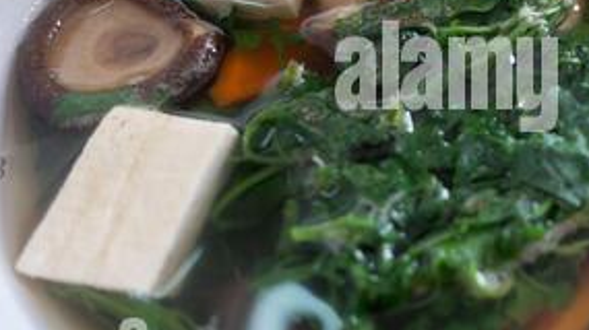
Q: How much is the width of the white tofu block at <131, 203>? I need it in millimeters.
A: It's about 28 millimeters across.
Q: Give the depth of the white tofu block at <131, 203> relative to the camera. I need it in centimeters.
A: I'd say 26.8 centimeters.
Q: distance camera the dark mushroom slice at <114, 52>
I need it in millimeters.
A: It's roughly 302 millimeters from the lens.
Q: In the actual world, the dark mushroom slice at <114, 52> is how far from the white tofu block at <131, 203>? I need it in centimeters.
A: Just about 4.7 centimeters.
